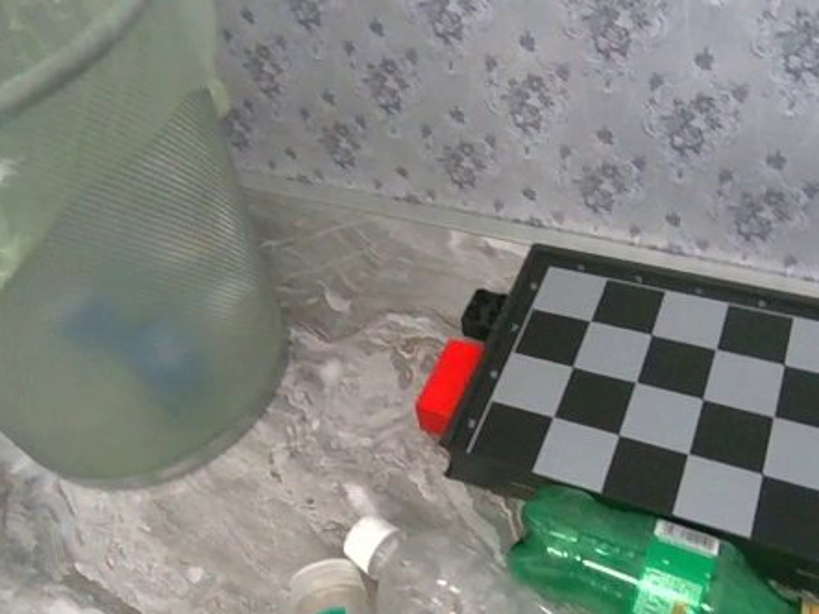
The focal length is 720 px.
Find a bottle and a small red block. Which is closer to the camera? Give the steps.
Bottle: pixel (660, 579), depth ~ 35.3 cm
Small red block: pixel (448, 381), depth ~ 47.4 cm
Comparison: 35.3 < 47.4
Answer: bottle
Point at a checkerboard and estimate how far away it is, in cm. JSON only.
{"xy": [814, 431], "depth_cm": 40.6}
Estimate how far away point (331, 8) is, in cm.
53.4
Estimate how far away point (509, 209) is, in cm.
61.6
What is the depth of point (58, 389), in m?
0.39
